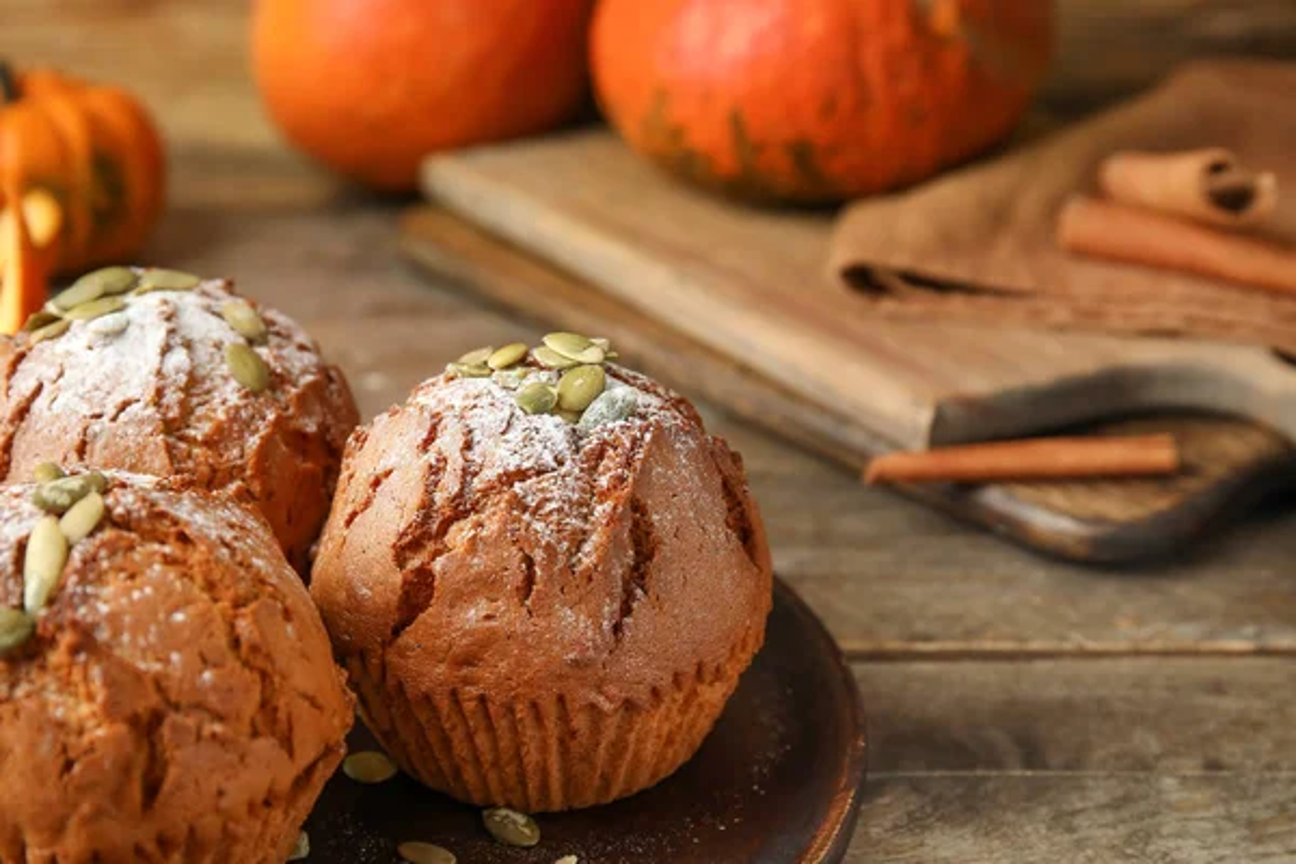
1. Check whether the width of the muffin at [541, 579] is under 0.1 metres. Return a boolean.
true
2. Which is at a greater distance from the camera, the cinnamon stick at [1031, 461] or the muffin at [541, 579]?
the cinnamon stick
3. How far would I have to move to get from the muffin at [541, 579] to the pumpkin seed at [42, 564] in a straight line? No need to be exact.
0.08 metres
